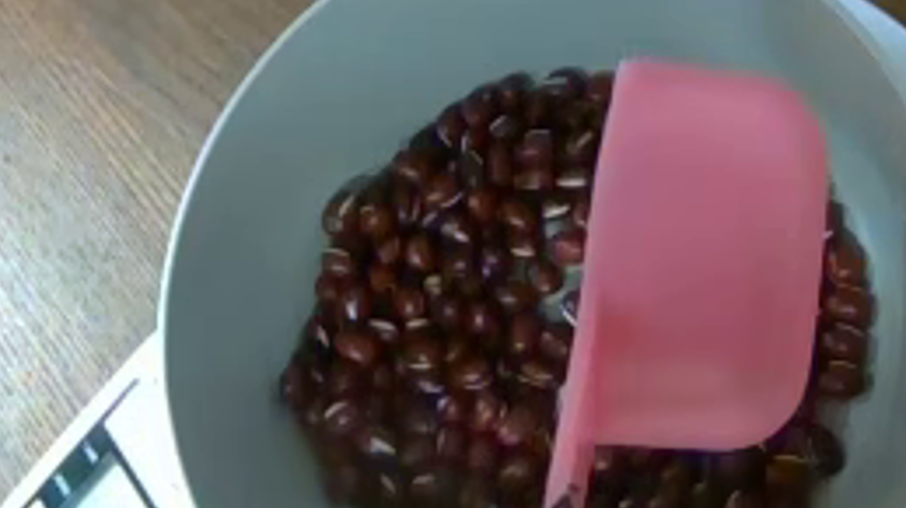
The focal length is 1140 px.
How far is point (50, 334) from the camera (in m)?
0.288
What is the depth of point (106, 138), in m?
0.299
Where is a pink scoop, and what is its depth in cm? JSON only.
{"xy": [708, 218], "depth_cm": 12.5}
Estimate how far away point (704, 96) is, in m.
0.130
